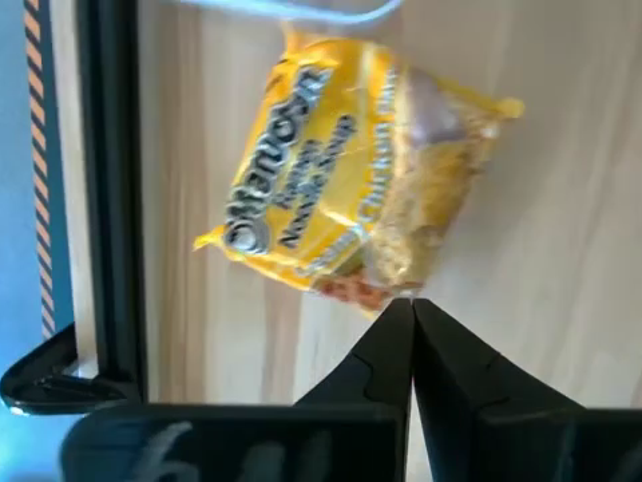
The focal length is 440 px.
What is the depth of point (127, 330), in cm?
25.0
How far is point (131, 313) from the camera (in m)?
0.248
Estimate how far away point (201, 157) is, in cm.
23.2
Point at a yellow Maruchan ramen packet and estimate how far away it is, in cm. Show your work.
Position in the image: (375, 134)
Endpoints: (308, 288), (408, 64)
Apparent size = sqrt((408 - 308)^2 + (288 - 64)^2) = 245 px
Physical size ≈ 11.2 cm
Depth = focal length * physical size / apparent size = 440 * 11.2 / 245 = 20.1 cm
